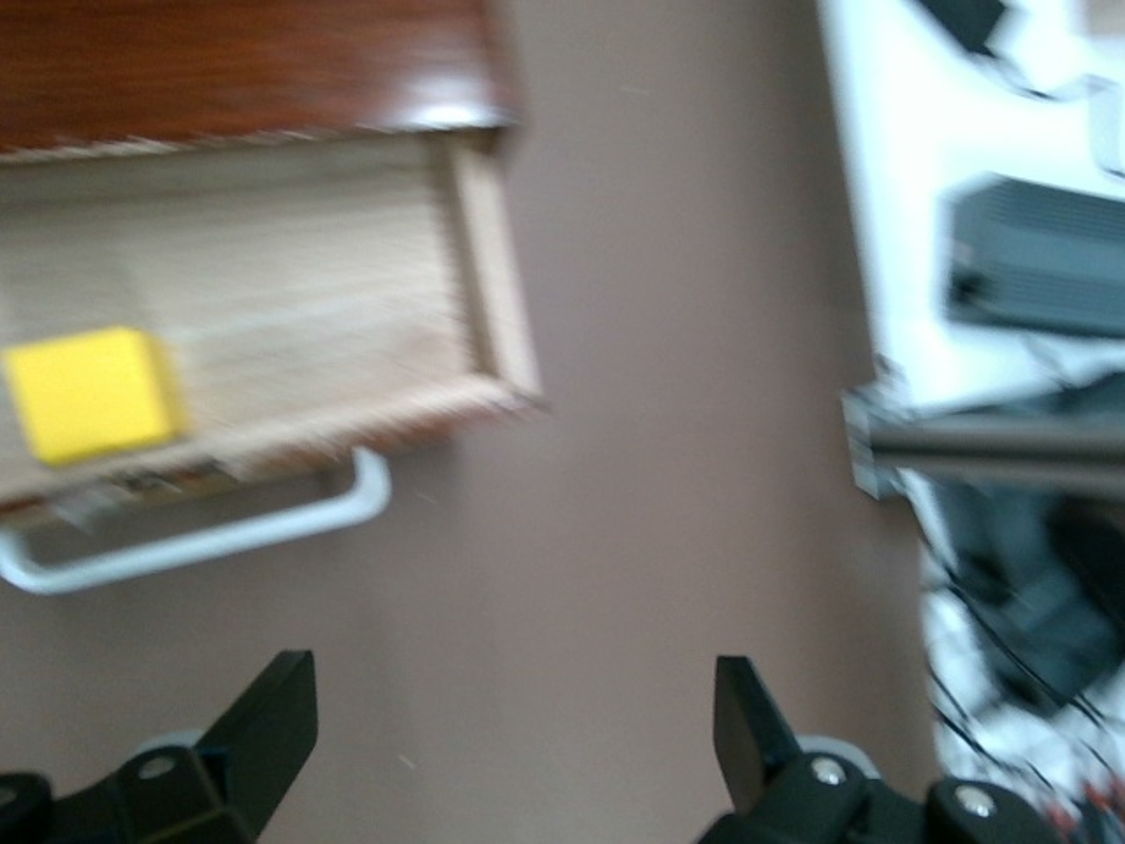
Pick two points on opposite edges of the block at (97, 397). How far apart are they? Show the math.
Real size ≈ 5.2 cm
Edge pixels: (82, 332), (110, 454)
Apparent size = √((110 − 82)² + (454 − 332)²) = 125 px
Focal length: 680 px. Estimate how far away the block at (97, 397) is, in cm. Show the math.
Distance = focal length × real size / apparent size = 680 × 5.2 / 125 = 28.3 cm
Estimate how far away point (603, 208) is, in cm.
52.6
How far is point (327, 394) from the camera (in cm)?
34.8
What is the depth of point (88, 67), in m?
0.245
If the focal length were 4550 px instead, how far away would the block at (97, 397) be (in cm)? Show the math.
Distance = focal length × real size / apparent size = 4550 × 5.2 / 125 = 189.3 cm
